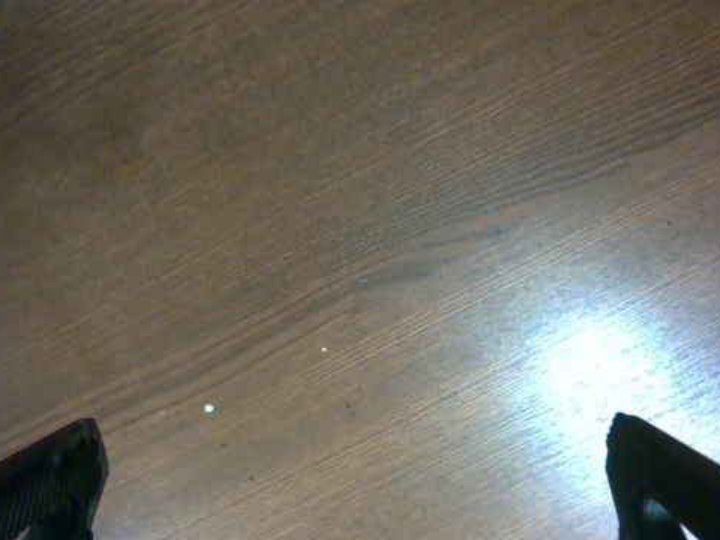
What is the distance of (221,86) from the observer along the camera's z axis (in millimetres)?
250

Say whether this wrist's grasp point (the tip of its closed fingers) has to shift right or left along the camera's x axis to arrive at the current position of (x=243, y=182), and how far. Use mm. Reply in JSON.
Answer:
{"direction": "left", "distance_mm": 58}

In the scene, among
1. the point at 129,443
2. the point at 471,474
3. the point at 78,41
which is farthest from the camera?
the point at 471,474

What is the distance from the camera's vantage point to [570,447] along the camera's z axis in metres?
0.30

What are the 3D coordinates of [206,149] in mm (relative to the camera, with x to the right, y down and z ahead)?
(-81, -64, 254)

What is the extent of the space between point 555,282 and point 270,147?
0.584 ft

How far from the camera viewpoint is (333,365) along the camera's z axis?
11.01 inches

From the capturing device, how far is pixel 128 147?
0.818ft

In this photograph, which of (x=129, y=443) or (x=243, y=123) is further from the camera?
(x=129, y=443)

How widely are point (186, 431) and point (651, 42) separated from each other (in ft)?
1.11

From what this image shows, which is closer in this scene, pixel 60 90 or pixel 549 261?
pixel 60 90

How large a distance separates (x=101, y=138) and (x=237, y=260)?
0.310ft

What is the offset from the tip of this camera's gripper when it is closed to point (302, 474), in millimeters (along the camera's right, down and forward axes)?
(-30, 87, 194)

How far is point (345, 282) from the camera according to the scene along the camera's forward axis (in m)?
0.27

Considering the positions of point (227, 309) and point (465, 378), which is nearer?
point (227, 309)

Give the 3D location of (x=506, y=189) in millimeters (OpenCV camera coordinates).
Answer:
(81, -45, 273)

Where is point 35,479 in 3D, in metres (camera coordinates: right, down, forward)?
(-0.050, 0.032, 0.072)

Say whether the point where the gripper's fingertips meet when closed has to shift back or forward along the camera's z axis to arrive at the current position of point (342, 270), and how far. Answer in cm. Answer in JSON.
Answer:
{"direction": "forward", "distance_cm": 17.7}

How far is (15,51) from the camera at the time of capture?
0.775 feet

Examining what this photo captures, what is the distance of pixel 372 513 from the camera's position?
0.975 feet

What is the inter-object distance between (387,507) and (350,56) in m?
0.26

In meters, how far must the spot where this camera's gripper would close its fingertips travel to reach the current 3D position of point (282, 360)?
0.19

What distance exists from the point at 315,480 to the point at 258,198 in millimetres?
170

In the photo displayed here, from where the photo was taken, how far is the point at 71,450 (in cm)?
8.2

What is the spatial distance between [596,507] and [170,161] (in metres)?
0.33

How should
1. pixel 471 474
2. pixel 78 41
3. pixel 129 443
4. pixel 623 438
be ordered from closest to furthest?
pixel 623 438 → pixel 78 41 → pixel 129 443 → pixel 471 474

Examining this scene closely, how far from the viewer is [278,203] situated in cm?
26.2
